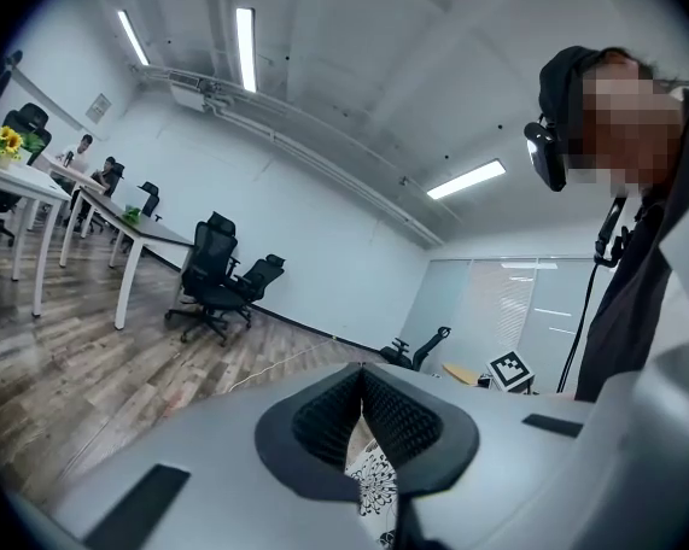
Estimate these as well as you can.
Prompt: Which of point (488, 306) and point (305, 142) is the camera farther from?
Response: point (305, 142)

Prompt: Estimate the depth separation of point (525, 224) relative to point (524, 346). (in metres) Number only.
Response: 0.54

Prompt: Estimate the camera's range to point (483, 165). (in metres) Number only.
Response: 1.72

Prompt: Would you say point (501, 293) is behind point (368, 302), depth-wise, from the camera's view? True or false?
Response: False

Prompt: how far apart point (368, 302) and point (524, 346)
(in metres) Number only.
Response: 2.77

